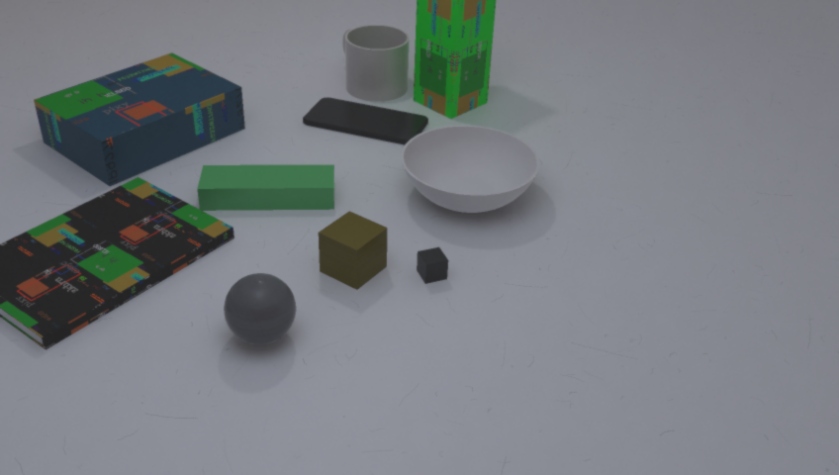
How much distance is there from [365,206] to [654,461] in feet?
1.492

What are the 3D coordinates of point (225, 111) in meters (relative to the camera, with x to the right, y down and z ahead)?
(-0.248, -0.161, 1.156)

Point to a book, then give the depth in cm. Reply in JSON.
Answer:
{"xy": [100, 258], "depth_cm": 92.9}

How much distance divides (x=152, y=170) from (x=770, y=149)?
0.796 meters

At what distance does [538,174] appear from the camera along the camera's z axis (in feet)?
3.693

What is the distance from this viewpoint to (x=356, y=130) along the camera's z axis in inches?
46.72

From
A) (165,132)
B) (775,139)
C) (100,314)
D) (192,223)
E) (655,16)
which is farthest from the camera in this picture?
(655,16)

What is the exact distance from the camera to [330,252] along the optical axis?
922 millimetres

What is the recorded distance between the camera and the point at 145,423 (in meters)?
0.768

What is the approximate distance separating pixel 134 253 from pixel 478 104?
0.541 metres

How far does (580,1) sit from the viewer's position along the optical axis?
1.625 m

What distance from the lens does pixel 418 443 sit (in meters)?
0.759

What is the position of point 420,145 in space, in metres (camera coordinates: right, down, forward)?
(0.002, -0.111, 1.095)

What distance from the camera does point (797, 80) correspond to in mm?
1380

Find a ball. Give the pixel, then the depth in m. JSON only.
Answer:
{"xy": [259, 309], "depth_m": 0.811}

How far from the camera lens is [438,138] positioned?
111.0 cm

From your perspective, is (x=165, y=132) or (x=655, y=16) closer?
(x=165, y=132)

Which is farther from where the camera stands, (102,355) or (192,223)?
(192,223)

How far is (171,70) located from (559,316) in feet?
2.046
